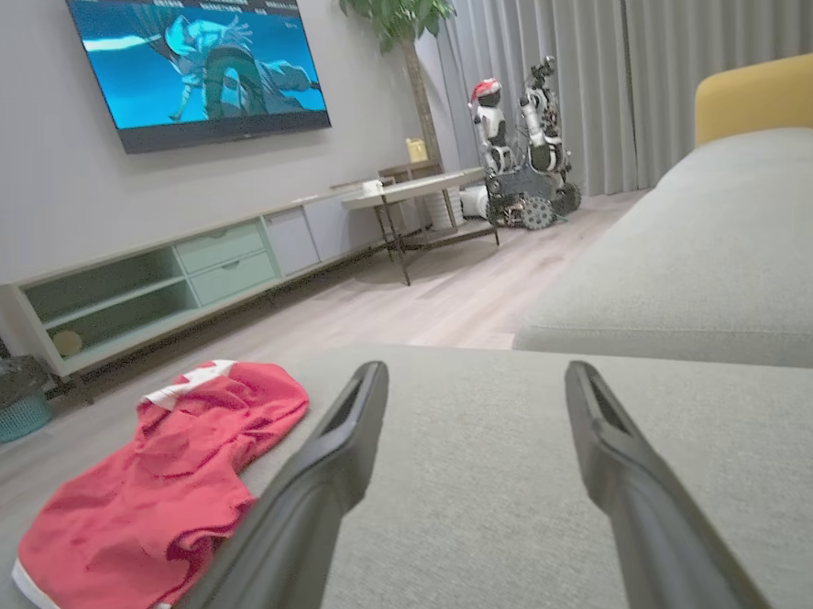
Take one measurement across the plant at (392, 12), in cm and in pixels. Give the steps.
Real span ≈ 73.3 cm
Opposite edges: (344, 12), (454, 12)
Span in the image = 454 - 344 = 110 px
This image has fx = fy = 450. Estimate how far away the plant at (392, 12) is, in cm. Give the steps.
Depth = focal length × real span / span in the image = 450 × 73.3 / 110 = 299.9 cm
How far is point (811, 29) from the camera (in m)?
2.595
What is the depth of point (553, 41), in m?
3.340
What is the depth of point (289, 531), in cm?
6.4
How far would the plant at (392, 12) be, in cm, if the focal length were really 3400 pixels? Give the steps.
Depth = focal length × real span / span in the image = 3400 × 73.3 / 110 = 2265.6 cm
